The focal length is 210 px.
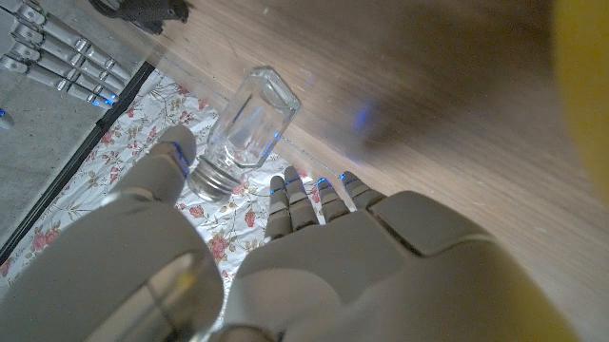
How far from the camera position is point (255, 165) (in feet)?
0.551

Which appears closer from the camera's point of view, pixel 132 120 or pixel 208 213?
pixel 208 213

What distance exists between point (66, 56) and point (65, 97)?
59.8cm

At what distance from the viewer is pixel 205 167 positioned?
15.2cm

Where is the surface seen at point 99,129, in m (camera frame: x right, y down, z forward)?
(-0.710, -0.151, 0.755)

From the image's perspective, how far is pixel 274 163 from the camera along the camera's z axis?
616 mm

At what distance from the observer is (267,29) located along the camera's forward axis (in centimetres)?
11.5

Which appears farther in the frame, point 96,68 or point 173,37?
point 96,68

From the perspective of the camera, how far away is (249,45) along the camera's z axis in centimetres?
14.4

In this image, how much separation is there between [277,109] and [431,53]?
0.114 meters

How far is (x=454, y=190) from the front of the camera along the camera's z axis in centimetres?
13.3

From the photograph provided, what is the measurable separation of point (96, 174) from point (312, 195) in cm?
73.7

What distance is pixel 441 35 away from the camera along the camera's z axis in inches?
2.42

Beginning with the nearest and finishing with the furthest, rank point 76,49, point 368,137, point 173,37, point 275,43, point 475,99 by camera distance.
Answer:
1. point 475,99
2. point 275,43
3. point 368,137
4. point 173,37
5. point 76,49

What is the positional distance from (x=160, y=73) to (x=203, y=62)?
0.643m

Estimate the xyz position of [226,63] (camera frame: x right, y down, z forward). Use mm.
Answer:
(-71, -101, 206)

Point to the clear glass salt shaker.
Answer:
[244,123]

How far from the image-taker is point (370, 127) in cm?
13.3
